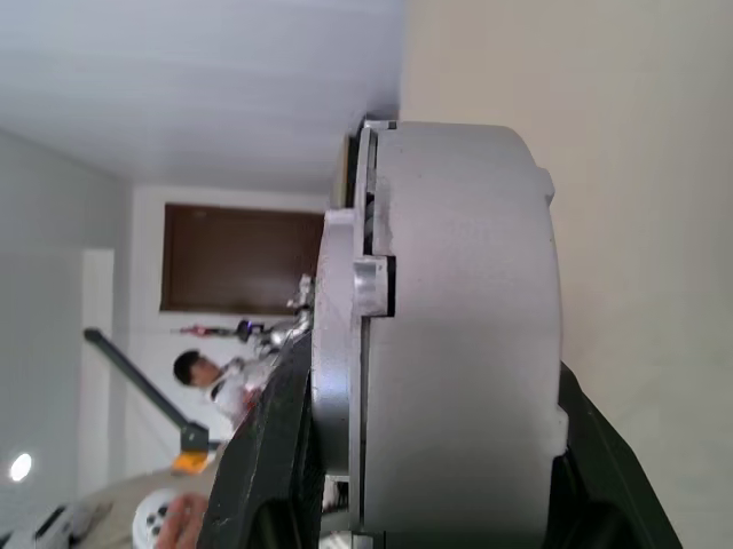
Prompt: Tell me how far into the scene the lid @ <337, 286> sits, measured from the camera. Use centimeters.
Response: About 7.2 centimeters

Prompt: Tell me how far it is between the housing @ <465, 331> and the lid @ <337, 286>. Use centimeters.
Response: About 2.2 centimeters

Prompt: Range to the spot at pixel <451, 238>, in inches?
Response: About 2.5 inches

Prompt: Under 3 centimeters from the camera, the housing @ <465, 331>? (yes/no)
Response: No

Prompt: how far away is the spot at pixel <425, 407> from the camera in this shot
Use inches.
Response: About 2.3 inches

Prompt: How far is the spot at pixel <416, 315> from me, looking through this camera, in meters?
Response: About 0.061 meters

